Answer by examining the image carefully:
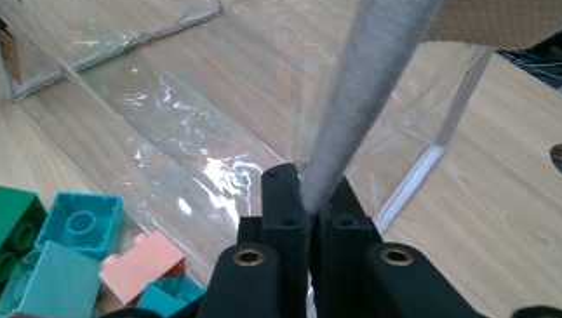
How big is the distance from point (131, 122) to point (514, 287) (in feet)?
0.844

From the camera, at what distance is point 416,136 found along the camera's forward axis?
0.956 ft

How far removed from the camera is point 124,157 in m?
0.235

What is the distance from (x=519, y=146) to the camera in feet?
0.993

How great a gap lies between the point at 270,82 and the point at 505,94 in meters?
0.217

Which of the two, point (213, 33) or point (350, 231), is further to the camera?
point (213, 33)

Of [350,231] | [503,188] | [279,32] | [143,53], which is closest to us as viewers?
[350,231]

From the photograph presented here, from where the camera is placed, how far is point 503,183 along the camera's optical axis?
272 millimetres

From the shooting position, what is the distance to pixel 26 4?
1.102 ft

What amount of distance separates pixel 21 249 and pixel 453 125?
0.274 meters

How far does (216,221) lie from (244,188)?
0.095 feet

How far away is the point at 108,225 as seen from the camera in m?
0.183

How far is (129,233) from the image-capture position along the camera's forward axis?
0.661ft

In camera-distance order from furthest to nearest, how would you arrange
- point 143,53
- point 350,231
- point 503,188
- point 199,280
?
1. point 143,53
2. point 503,188
3. point 199,280
4. point 350,231

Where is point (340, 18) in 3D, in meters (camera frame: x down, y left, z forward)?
(-0.145, -0.061, 0.396)

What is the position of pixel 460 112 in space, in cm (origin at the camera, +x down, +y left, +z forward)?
(-3.3, -12.5, 26.9)

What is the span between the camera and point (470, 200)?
25.6 cm

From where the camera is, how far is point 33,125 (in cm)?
24.1

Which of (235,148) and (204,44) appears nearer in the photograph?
(235,148)

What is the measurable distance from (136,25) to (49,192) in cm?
18.3

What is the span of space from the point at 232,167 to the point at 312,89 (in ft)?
0.351

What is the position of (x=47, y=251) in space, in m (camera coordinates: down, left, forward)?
(0.041, 0.103, 0.163)

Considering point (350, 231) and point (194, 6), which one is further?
point (194, 6)
